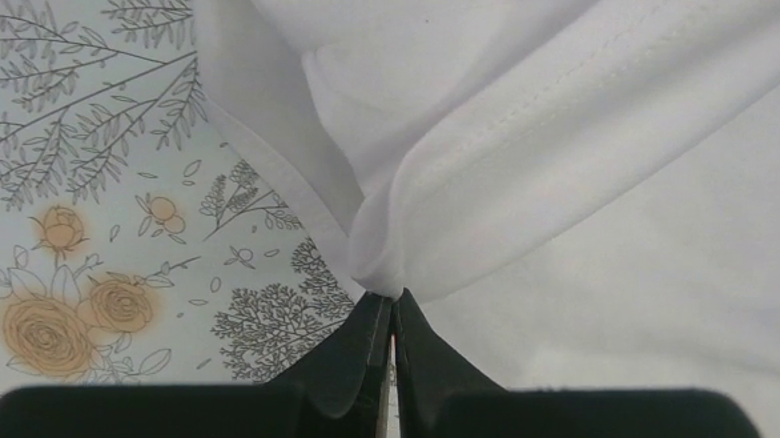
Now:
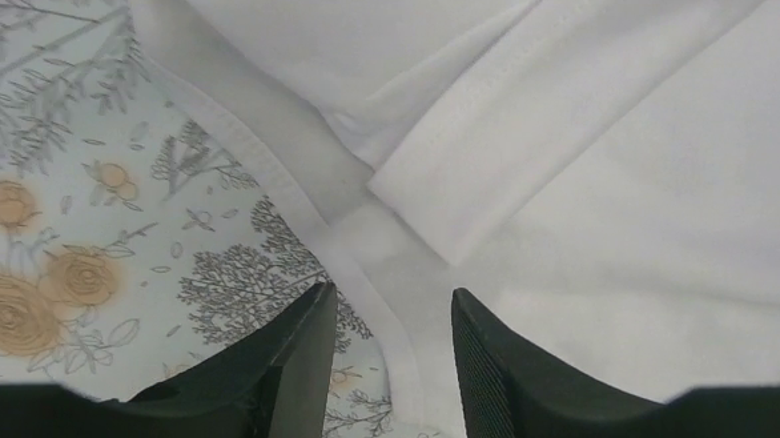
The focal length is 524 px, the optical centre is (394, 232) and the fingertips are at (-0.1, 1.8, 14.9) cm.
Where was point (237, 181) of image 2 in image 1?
[282, 222]
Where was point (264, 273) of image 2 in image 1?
[299, 313]
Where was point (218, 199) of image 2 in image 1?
[262, 237]
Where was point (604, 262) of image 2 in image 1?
[642, 325]
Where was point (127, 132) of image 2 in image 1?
[180, 168]
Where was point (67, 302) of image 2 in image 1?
[103, 327]
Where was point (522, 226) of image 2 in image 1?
[560, 285]
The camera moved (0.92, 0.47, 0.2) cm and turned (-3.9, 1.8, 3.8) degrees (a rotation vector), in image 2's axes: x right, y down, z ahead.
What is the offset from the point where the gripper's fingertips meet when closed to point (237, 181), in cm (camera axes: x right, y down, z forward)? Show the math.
In image 1: (282, 222)
Lens distortion: small
Corrected for the turn = (282, 222) rotated by (3.9, -1.8, -3.8) degrees = (263, 194)
Shift in x = 263 - 237 = 26 px
Pixels from centre = 263 - 394 = -131 px
Depth = (focal length × move right - pixels from centre × move ahead) / shift = (524 × 0.92 - (-131) × 0.2) / 26 = (482.08 - (-26.2)) / 26 = 508.28 / 26 = 19.5 cm
Right of the camera = (x - centre x) × depth / focal length = (237 - 394) × 19.5 / 524 = -5.8 cm
Down from the camera = (y - centre y) × depth / focal length = (181 - 232) × 19.5 / 524 = -1.9 cm
From the fingertips = (right, down, depth) - fingertips = (-5.8, -1.9, 19.5) - (-0.1, 1.8, 14.9) = (-5.7, -3.7, 4.6) cm
Between the fingers? no
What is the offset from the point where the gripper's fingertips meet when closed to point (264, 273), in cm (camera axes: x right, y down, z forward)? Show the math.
In image 1: (299, 313)
Lens distortion: small
Corrected for the turn = (299, 313) rotated by (3.9, -1.8, -3.8) degrees = (287, 284)
Shift in x = 287 - 264 = 23 px
Pixels from centre = 287 - 394 = -107 px
Depth = (focal length × move right - pixels from centre × move ahead) / shift = (524 × 0.92 - (-107) × 0.2) / 23 = (482.08 - (-21.4)) / 23 = 503.48 / 23 = 21.9 cm
Right of the camera = (x - centre x) × depth / focal length = (264 - 394) × 21.9 / 524 = -5.4 cm
Down from the camera = (y - centre y) × depth / focal length = (273 - 232) × 21.9 / 524 = 1.7 cm
From the fingertips = (right, down, depth) - fingertips = (-5.4, 1.7, 21.9) - (-0.1, 1.8, 14.9) = (-5.3, -0.1, 7.0) cm
Between the fingers? no
